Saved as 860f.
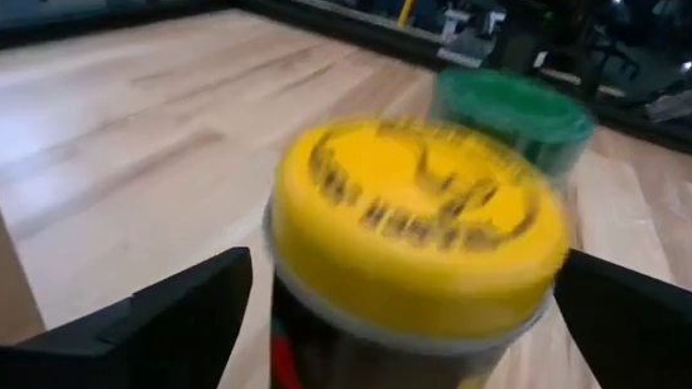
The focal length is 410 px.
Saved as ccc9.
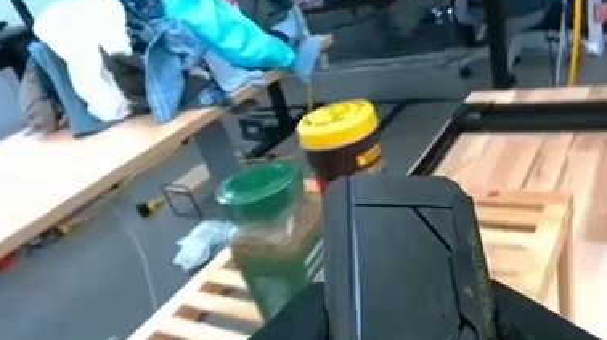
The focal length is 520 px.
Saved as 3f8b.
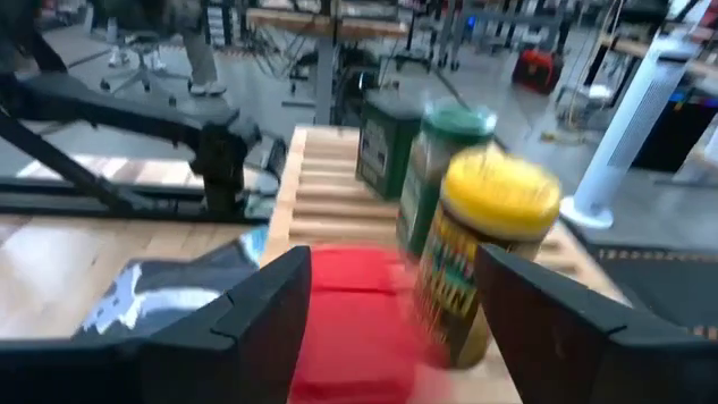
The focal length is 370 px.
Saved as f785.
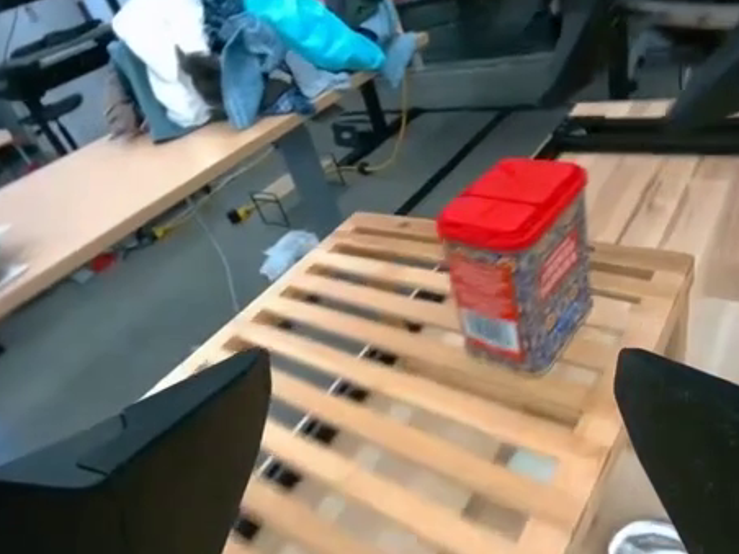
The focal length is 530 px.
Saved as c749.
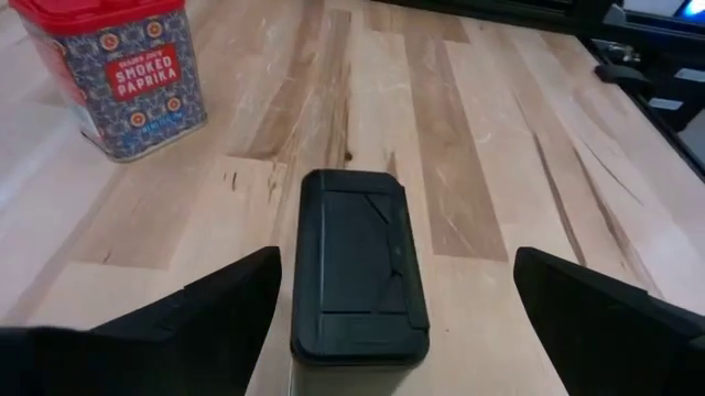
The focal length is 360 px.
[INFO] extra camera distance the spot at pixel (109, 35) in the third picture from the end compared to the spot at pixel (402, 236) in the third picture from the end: 231 centimeters
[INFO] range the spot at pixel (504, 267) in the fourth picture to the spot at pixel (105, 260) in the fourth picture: 284 centimeters
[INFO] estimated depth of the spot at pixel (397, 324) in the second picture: 8 centimeters
